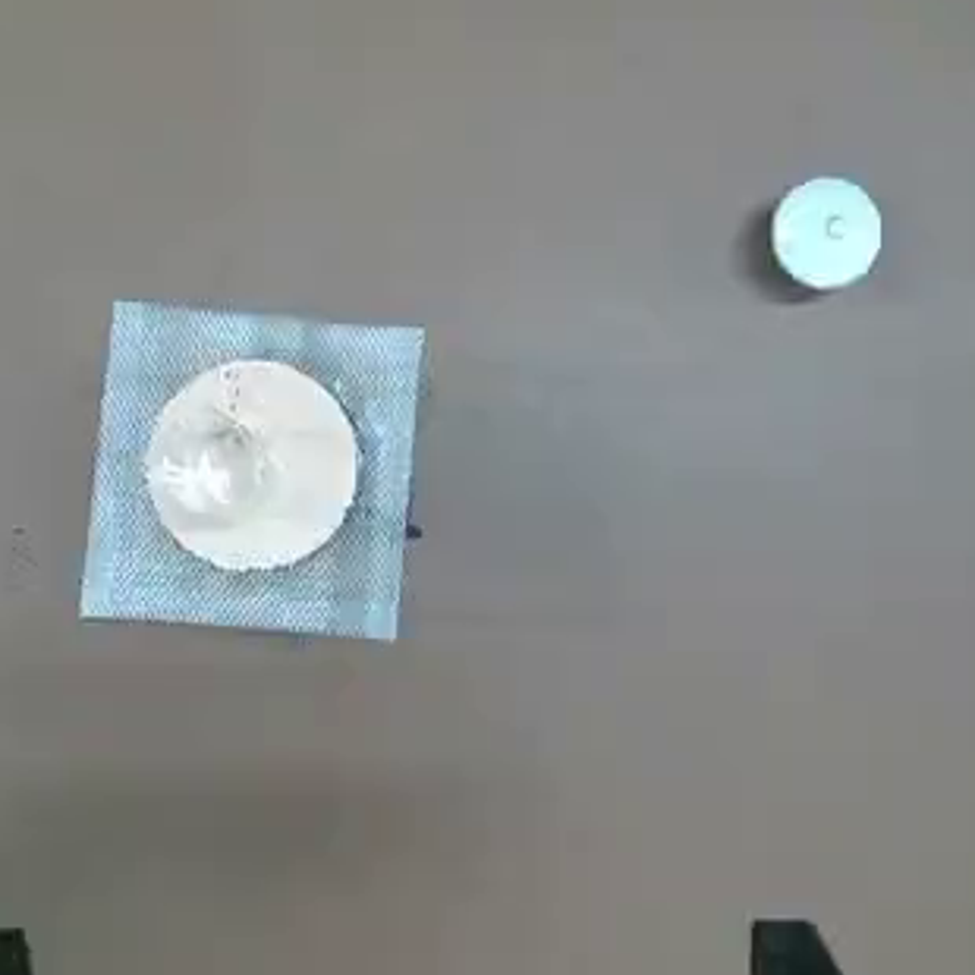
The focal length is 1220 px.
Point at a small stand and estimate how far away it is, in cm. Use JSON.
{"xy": [256, 463], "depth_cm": 48.0}
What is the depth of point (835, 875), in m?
0.617
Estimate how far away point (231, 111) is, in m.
0.616
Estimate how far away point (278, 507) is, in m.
0.481
